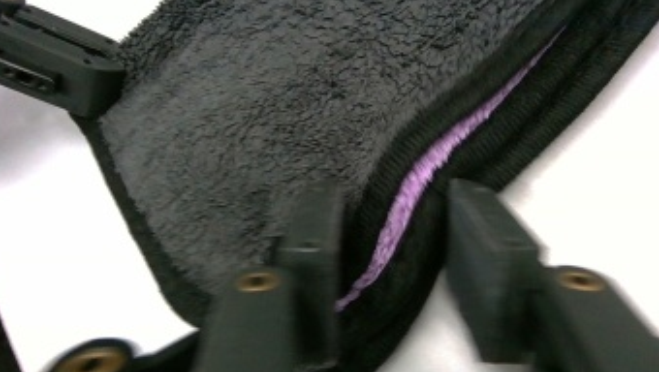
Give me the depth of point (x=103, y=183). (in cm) The distance between the lens and point (x=103, y=183) is 17.8 cm.
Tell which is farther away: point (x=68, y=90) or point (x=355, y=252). As for point (x=68, y=90) and point (x=355, y=252), the farther away is point (x=68, y=90).
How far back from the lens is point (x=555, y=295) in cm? The depth of point (x=555, y=295) is 6.2 cm.
